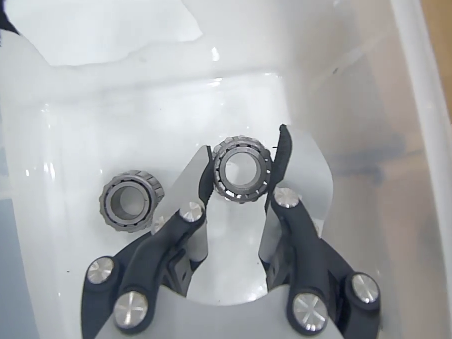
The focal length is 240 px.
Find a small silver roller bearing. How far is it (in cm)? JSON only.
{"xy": [129, 199], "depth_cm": 14.8}
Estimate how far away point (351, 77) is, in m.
0.110
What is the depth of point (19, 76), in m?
0.126
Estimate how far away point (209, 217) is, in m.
0.161
